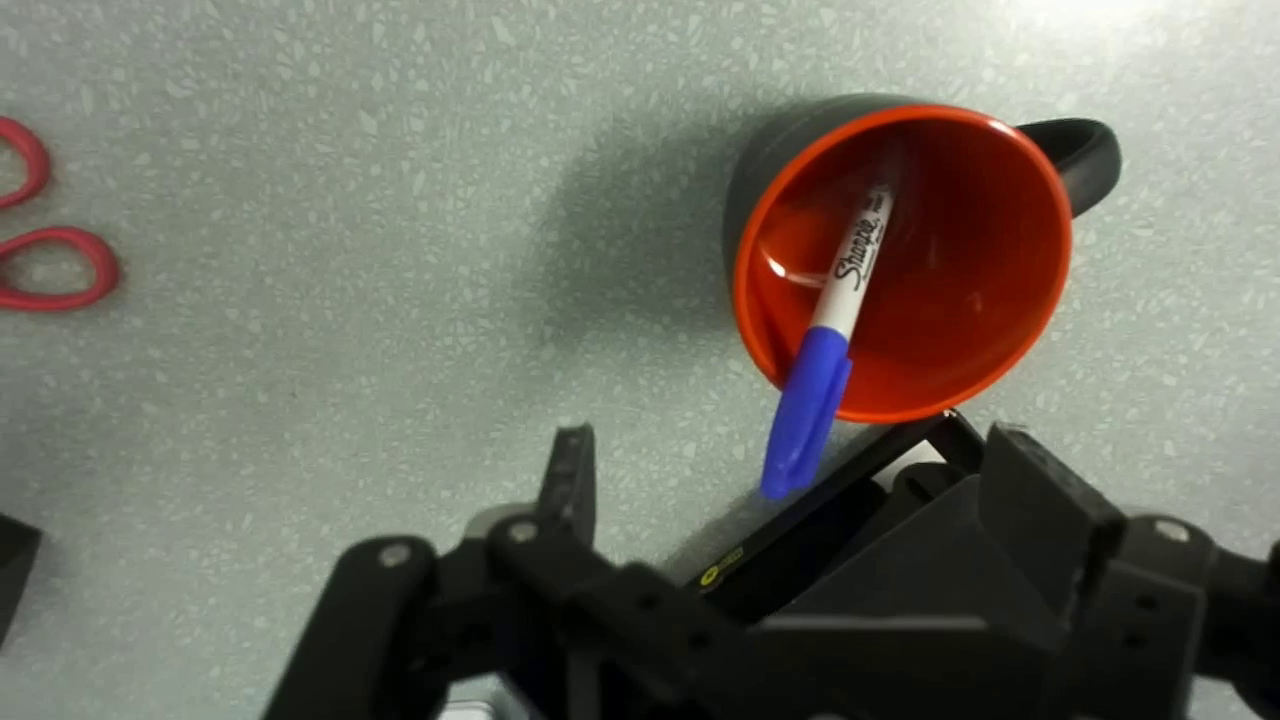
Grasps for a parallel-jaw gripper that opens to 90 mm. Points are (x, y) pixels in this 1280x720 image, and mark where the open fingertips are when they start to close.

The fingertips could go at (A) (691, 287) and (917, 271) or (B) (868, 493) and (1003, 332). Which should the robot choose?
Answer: A

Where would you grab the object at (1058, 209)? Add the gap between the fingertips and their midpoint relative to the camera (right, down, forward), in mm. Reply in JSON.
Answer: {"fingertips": [[725, 405], [1037, 360]], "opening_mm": 90, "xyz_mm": [69, 6, 214]}

